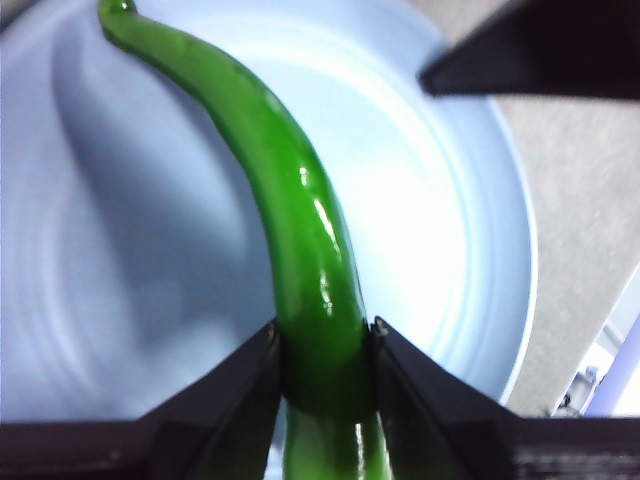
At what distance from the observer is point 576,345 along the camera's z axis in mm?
308

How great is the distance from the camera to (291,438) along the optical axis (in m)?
0.133

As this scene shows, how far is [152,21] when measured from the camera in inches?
7.44

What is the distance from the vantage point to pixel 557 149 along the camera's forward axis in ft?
1.106

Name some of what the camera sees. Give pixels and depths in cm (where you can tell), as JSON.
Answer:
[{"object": "glossy dark green pepper", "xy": [301, 241], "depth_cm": 12.9}, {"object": "blue plate", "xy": [121, 259]}]

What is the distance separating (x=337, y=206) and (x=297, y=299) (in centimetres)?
3.1

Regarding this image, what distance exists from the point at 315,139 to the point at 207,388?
0.599 feet

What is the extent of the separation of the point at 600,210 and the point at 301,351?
298 millimetres

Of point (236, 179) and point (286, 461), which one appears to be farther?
point (236, 179)

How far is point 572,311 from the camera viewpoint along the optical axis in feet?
1.025

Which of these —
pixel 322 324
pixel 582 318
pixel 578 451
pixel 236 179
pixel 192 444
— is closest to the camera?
pixel 578 451

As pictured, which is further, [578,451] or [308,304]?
[308,304]

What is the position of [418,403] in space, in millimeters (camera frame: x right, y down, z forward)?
(19, 34, 95)

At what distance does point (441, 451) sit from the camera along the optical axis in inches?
3.26

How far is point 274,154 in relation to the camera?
135 millimetres

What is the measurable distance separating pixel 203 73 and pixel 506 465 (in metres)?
0.141

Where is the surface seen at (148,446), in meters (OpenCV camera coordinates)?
(-0.028, 0.032, 0.071)

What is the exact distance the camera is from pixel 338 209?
5.40 inches
